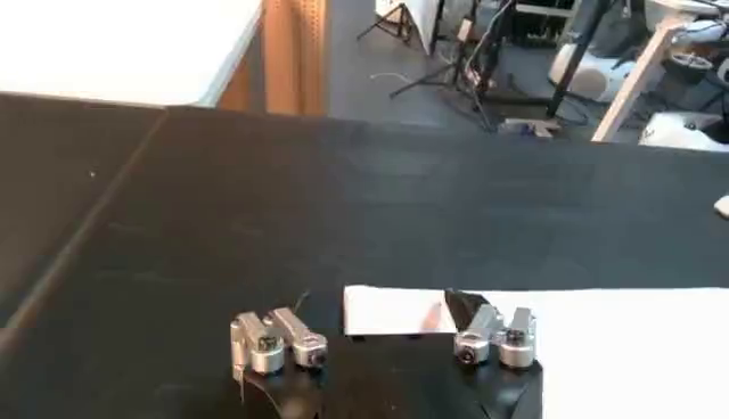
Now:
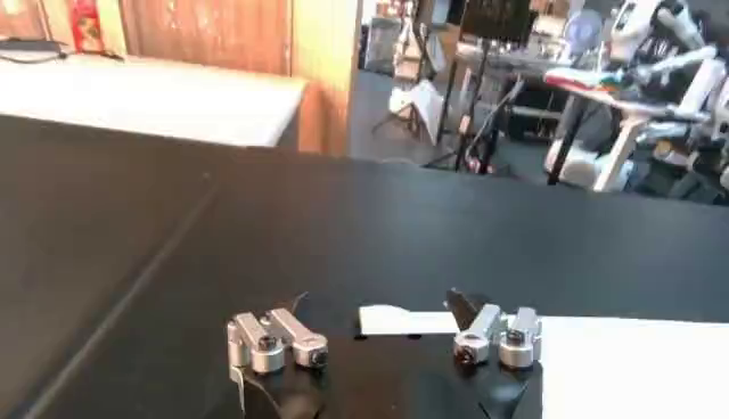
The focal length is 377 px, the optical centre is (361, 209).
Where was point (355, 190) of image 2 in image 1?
[337, 184]
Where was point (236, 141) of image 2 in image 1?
[154, 99]
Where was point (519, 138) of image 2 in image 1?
[523, 43]
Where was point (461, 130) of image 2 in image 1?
[461, 37]
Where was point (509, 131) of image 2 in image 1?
[511, 34]
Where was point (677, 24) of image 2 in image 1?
out of view
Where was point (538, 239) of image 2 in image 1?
[623, 261]
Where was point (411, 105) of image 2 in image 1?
[401, 6]
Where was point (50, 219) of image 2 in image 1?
out of view
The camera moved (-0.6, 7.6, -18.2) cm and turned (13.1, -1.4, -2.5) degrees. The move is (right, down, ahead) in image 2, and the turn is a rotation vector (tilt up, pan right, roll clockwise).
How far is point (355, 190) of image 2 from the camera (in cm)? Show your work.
Same point in image 1: (337, 184)
Lens distortion: small
Corrected for the turn = (337, 184) rotated by (-13.1, 1.4, 2.5) degrees = (345, 270)
Shift in y = 270 - 190 = 80 px
Pixels from centre = 270 - 209 = 61 px
Depth = (focal length * move down - pixels from centre * move ahead) / shift = (377 * 7.6 - 61 * (-18.2)) / 80 = (2865.2 - (-1110.2)) / 80 = 3975.4 / 80 = 49.7 cm
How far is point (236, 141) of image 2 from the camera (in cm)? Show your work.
Same point in image 1: (154, 99)
Lens distortion: small
Corrected for the turn = (154, 99) rotated by (-13.1, 1.4, 2.5) degrees = (177, 181)
Shift in x = 177 - 236 = -59 px
Pixels from centre = 177 - 361 = -184 px
Depth = (focal length * move right - pixels from centre * move ahead) / shift = (377 * (-0.6) - (-184) * (-18.2)) / (-59) = (-226.2 - 3348.8) / (-59) = -3575 / (-59) = 60.6 cm
